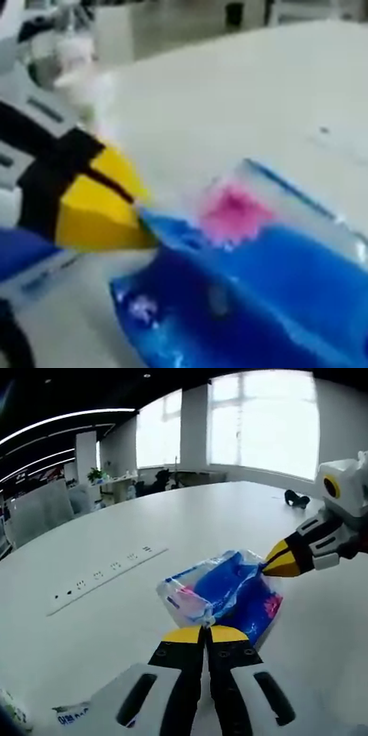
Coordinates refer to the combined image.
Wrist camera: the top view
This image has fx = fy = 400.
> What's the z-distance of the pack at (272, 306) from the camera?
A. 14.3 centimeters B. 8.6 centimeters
A.
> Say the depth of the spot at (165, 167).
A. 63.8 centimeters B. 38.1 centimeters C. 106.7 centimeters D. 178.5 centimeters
B.
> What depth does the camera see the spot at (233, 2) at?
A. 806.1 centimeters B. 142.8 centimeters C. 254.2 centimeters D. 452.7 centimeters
D.
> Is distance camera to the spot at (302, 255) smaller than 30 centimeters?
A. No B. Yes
B.
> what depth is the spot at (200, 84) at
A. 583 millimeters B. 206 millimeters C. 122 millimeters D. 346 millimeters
A.
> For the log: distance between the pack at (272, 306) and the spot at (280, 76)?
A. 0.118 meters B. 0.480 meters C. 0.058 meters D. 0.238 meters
B.
